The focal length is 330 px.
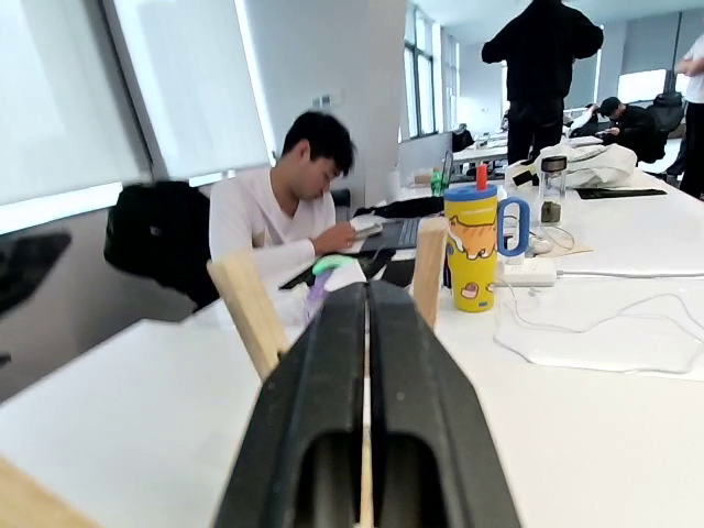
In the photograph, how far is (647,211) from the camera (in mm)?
834

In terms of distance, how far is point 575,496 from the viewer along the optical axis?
26.6 cm

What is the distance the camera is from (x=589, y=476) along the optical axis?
0.915 feet

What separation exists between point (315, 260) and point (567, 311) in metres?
0.705

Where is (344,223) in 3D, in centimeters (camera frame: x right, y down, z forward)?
(-4.5, -18.5, 111.1)

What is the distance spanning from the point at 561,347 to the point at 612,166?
1080 mm

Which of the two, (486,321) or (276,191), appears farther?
(276,191)

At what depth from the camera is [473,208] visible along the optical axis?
510mm

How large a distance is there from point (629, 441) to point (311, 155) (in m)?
1.027

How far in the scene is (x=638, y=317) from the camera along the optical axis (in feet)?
1.518

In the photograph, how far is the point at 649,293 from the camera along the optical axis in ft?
1.679

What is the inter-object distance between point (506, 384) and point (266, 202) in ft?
3.085

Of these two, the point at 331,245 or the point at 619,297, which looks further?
the point at 331,245

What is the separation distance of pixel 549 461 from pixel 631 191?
1.072m

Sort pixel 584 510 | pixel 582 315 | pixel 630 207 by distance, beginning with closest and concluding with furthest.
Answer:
pixel 584 510
pixel 582 315
pixel 630 207

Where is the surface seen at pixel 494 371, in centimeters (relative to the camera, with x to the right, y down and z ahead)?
(17.1, 11.6, 42.2)

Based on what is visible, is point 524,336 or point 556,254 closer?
point 524,336

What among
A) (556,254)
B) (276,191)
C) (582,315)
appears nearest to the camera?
(582,315)

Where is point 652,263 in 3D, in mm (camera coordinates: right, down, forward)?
(521, -28, 591)

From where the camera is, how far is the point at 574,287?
57.2 cm

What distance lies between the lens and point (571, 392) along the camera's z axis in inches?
14.43

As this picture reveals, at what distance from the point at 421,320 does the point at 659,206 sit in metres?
1.110

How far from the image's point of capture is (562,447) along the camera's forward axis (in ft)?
1.014
